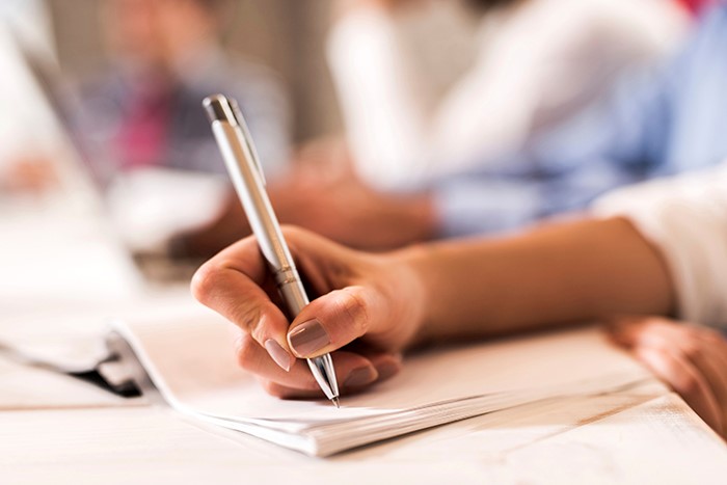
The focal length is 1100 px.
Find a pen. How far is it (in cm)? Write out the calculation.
Pixel: (262, 219)
Edges: (215, 95), (337, 406)
Size in the image = √((337 − 215)² + (406 − 95)²) = 334 px
Actual size ≈ 13.9 cm
Depth = focal length × actual size / size in the image = 1100 × 13.9 / 334 = 45.8 cm
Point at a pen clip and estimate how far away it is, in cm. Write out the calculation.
Pixel: (247, 137)
Edges: (231, 99), (266, 185)
Size in the image = √((266 − 231)² + (185 − 99)²) = 93 px
Actual size ≈ 3.9 cm
Depth = focal length × actual size / size in the image = 1100 × 3.9 / 93 = 46.1 cm
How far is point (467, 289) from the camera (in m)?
0.554
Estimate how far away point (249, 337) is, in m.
0.449
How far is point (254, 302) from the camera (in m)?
0.440
